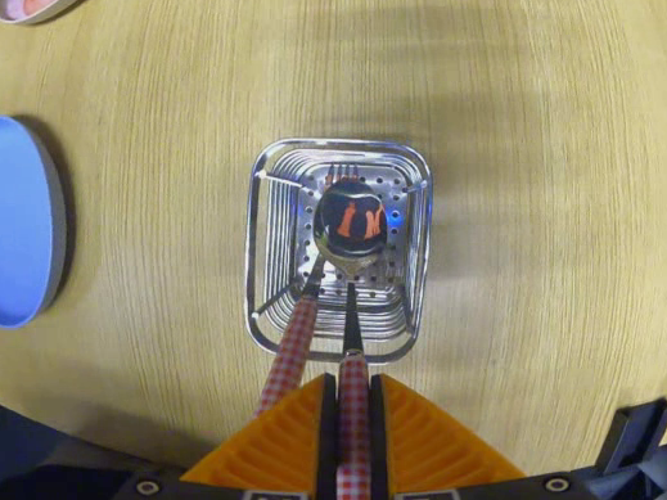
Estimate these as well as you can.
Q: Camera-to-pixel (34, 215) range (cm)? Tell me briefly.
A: 30 centimetres from the camera.
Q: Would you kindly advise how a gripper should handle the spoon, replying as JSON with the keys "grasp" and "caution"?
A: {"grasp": "Close the fingers gently around the handle", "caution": "Lift slowly so that it does not catch on the fork or the basket"}
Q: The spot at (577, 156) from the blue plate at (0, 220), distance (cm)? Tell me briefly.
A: roughly 49 centimetres
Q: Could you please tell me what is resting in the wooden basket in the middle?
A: The basket is actually made of metal, and a fork and a spoon are resting in it.
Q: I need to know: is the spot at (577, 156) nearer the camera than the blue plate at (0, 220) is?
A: Yep
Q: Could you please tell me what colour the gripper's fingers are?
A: Orange and black
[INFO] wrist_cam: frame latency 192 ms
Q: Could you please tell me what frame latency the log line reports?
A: The log line reports a frame latency of 192 ms.
